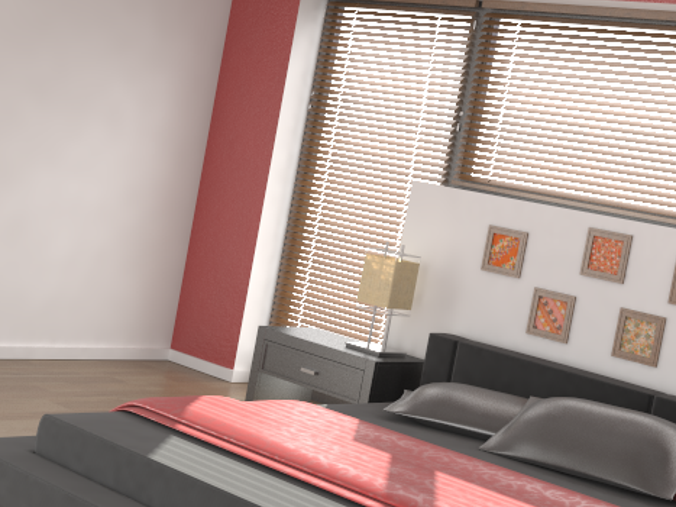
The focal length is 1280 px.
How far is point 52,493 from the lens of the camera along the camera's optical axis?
140 inches

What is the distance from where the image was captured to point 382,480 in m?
3.58

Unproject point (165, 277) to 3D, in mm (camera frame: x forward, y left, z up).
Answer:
(6906, 926, -128)

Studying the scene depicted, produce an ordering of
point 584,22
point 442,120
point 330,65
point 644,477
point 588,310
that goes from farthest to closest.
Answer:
point 330,65 → point 442,120 → point 584,22 → point 588,310 → point 644,477

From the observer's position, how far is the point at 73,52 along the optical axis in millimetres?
6190

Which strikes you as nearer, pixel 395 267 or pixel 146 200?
pixel 395 267

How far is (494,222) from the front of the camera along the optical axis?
5.60 m

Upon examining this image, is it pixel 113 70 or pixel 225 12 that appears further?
pixel 225 12

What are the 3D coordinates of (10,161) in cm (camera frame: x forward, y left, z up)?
(604, 154, 43)

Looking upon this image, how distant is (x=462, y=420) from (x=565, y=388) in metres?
0.62

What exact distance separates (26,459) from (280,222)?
3150 mm

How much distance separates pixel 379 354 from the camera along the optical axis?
5.58 metres

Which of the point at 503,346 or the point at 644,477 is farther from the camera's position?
the point at 503,346

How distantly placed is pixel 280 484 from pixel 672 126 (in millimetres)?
2709

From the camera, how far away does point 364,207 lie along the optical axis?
6.46m

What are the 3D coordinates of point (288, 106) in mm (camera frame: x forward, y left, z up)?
(6655, 255, 763)

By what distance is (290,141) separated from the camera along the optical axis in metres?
6.71

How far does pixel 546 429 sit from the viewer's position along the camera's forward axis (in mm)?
4452

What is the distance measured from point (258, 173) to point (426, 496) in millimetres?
3438

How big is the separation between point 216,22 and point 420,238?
6.03 ft

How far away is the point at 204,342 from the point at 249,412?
2.70 m

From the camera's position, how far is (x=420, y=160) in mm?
6252

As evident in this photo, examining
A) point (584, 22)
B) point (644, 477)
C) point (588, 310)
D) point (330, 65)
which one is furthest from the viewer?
point (330, 65)
